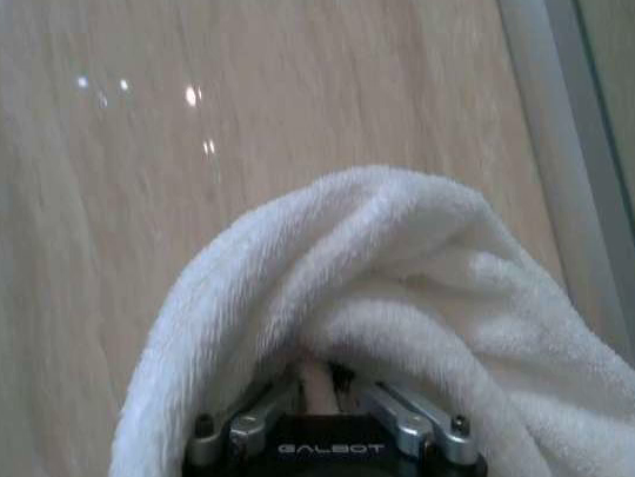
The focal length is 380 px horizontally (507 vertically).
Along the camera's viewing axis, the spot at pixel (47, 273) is twenty-two centimetres out.
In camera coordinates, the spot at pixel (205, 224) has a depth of twenty-three centimetres.
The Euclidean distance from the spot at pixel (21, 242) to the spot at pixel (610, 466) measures thirty-one centimetres.
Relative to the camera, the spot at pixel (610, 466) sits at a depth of sixteen centimetres.
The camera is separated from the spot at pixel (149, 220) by twenty-three centimetres.
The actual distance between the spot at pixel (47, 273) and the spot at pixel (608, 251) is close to thirty-three centimetres.
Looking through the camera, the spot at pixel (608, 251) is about twenty-four centimetres away.
